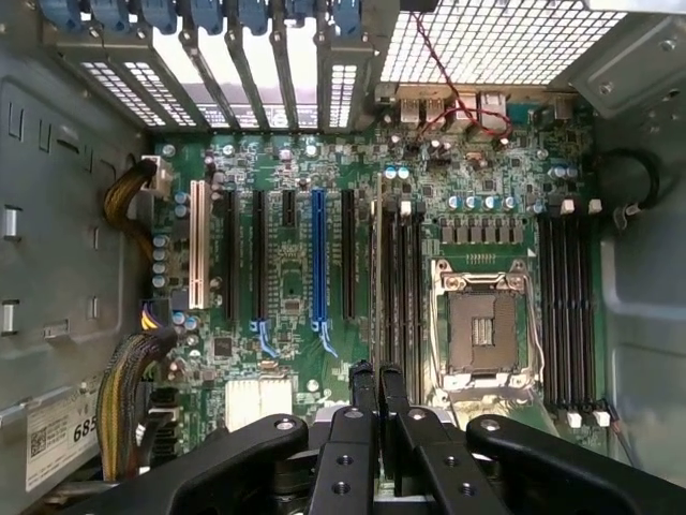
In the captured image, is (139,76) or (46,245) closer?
(46,245)

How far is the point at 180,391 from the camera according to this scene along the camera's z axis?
0.29 meters

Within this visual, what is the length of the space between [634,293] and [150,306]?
12.42 inches

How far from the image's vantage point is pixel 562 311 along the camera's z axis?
29.9cm

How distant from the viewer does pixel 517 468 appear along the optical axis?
9.4 cm

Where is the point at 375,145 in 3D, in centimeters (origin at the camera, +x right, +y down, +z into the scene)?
(2.4, -8.4, 30.4)

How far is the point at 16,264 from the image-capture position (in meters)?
0.17

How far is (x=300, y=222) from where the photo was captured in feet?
0.98

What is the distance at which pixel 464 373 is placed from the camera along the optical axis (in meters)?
0.29

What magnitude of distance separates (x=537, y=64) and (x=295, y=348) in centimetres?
23.4

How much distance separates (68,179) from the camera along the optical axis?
20.7 cm

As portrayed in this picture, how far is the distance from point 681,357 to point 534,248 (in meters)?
0.11

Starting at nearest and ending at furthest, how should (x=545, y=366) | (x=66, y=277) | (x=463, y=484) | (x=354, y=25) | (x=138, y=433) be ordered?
(x=463, y=484) → (x=354, y=25) → (x=66, y=277) → (x=138, y=433) → (x=545, y=366)

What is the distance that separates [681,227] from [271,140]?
0.859 feet

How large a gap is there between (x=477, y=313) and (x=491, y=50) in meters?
0.17

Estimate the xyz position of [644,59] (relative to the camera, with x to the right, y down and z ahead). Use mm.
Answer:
(153, -102, 210)

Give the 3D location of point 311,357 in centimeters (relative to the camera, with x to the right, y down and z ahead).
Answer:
(-2.1, 6.6, 29.3)

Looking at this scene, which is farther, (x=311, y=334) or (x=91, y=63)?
(x=311, y=334)

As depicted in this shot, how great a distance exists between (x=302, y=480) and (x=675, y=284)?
254mm

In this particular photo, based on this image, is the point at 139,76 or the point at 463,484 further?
the point at 139,76

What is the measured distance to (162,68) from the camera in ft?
0.68

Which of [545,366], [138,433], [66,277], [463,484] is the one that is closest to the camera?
[463,484]

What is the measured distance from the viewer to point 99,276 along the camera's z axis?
0.24 metres
